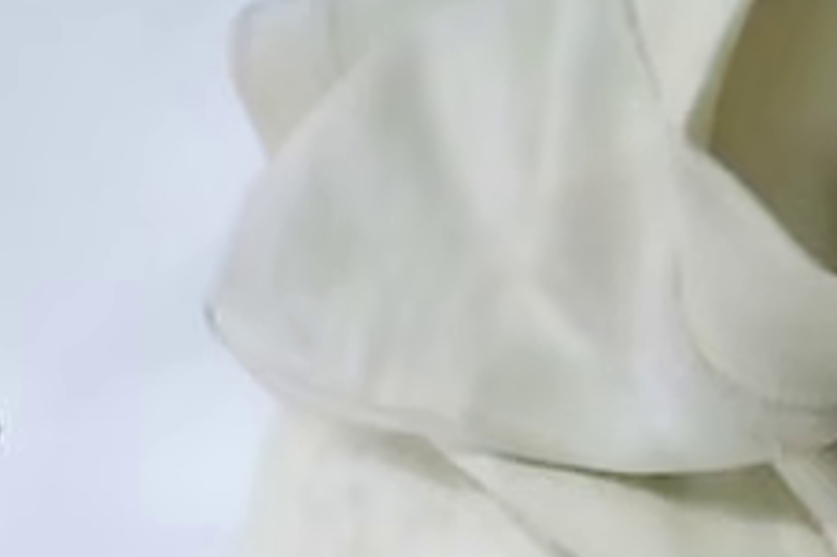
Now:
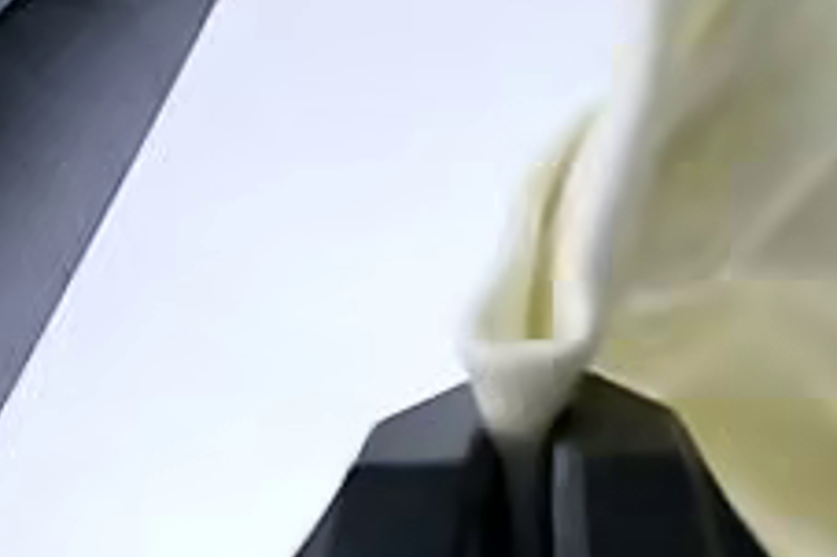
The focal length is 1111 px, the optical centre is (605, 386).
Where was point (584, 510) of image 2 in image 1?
on the gripper
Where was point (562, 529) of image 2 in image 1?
on the gripper
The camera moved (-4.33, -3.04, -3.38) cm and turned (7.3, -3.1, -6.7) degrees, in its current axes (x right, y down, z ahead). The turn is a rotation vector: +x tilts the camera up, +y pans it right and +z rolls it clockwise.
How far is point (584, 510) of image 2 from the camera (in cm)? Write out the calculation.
Same point in image 1: it moves with the camera, so can't triangulate
Depth by eye ~ 7.3 cm
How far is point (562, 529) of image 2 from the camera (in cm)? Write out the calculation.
Same point in image 1: it moves with the camera, so can't triangulate
Depth by eye ~ 7.3 cm
